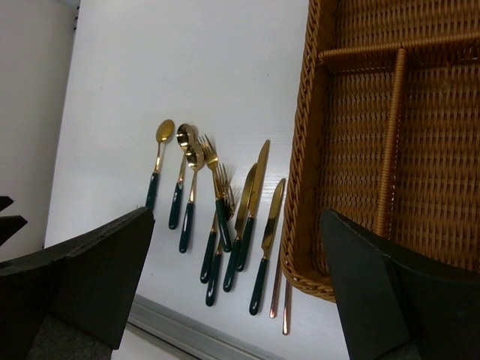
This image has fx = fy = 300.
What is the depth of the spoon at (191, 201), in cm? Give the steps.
True span: about 16.3 cm
Endpoints: (189, 240), (195, 141)
Span in pixels = sqrt((195 - 189)^2 + (240 - 141)^2) = 99 px
Depth = focal length * true span / span in pixels = 300 * 16.3 / 99 = 49.4 cm
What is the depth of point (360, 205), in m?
0.348
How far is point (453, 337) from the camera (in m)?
0.057
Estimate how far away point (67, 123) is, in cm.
74.3
